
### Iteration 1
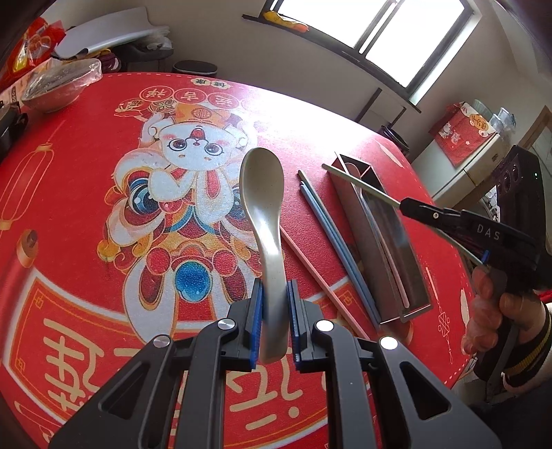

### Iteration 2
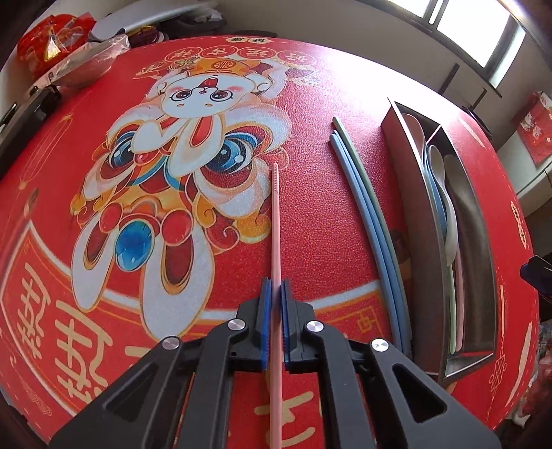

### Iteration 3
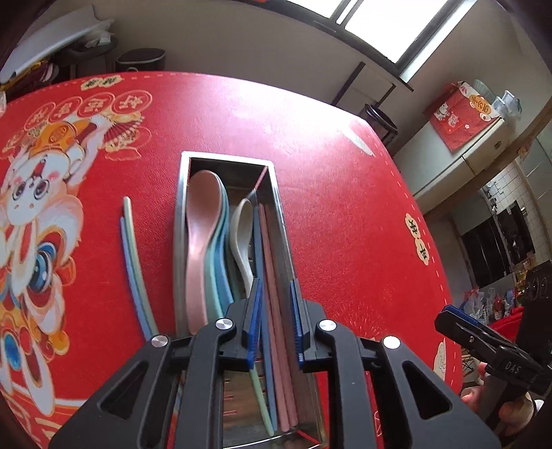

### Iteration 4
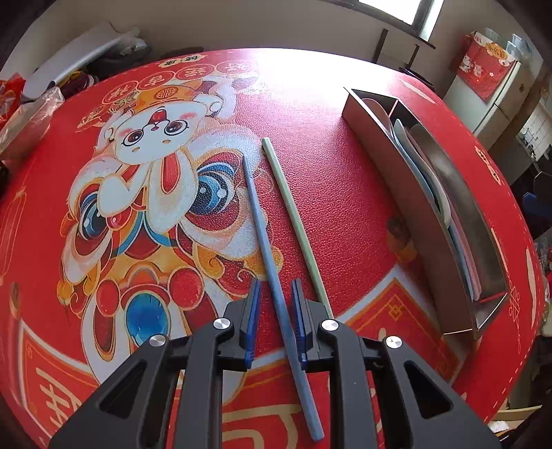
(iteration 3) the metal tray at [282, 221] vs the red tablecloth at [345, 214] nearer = the metal tray
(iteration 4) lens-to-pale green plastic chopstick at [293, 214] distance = 15.6 cm
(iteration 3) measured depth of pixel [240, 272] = 17.4 cm
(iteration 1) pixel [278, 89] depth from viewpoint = 110.5 cm
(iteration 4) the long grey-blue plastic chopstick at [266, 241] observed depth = 14.4 cm
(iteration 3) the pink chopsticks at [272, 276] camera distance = 18.8 cm
